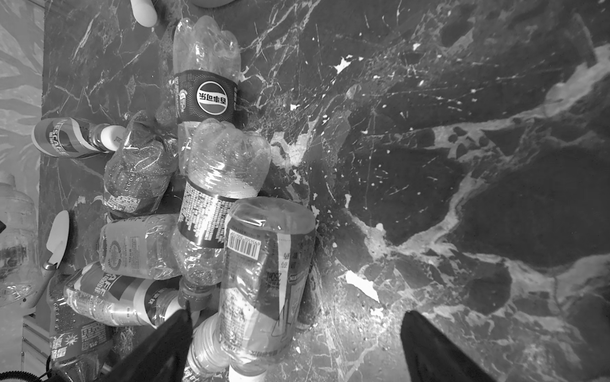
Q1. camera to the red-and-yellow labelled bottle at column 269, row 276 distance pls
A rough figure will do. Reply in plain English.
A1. The depth is 6 in.

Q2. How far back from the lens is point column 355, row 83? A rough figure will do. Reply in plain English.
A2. Somewhere near 7 in.

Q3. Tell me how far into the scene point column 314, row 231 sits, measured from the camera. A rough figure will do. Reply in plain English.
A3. The depth is 7 in.

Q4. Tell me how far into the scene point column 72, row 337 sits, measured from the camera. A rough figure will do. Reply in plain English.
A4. 11 in from the camera.

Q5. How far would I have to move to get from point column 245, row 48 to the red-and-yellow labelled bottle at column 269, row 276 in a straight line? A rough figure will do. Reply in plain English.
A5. I get 8 in.

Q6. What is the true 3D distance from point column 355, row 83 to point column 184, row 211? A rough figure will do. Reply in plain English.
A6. ~6 in

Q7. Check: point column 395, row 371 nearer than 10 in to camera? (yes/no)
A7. yes

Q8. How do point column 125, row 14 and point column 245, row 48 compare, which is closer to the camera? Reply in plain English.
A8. Point column 245, row 48 is the nearer one.

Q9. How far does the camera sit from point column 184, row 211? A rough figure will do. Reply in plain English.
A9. That's 7 in.

